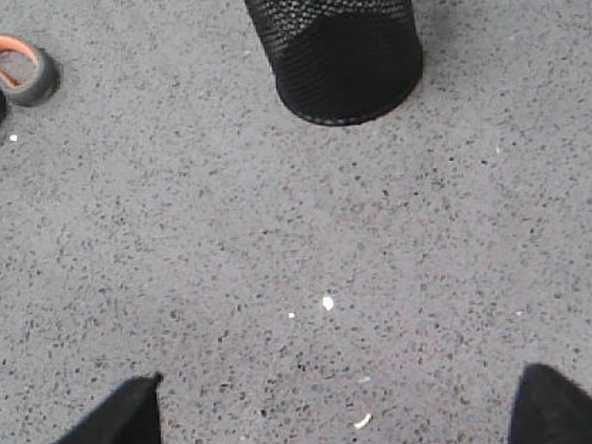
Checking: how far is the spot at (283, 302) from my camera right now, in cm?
31.7 centimeters.
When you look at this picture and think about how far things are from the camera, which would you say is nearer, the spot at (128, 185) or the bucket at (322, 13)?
The bucket at (322, 13).
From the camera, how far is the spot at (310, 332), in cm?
30.6 centimeters.
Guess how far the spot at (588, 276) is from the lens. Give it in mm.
287 millimeters.
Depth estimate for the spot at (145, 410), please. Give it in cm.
10.3 centimeters.
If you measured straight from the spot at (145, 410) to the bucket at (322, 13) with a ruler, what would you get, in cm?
23.2 centimeters.
